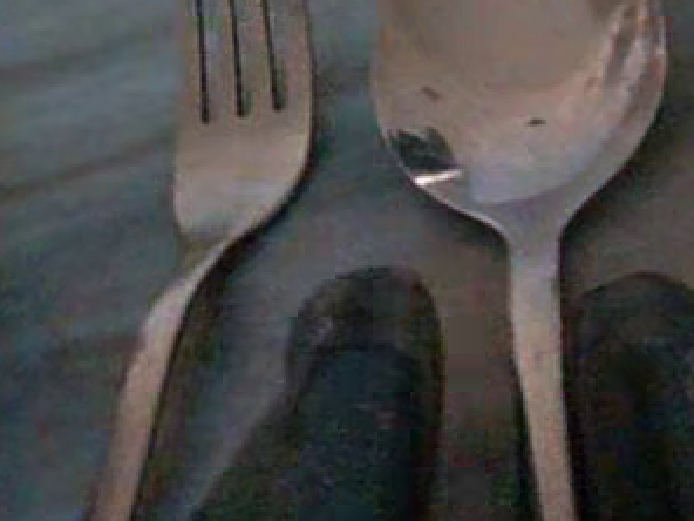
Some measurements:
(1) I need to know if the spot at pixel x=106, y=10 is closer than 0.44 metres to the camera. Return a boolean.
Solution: true
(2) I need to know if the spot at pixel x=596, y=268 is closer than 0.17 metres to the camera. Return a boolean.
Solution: true
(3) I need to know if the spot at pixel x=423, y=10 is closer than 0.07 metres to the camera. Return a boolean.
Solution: false
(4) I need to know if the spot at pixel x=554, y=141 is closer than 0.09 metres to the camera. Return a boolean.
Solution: false
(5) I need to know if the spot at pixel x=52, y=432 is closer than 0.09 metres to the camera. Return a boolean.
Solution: false
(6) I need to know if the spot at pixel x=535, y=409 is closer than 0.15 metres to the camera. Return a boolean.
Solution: true
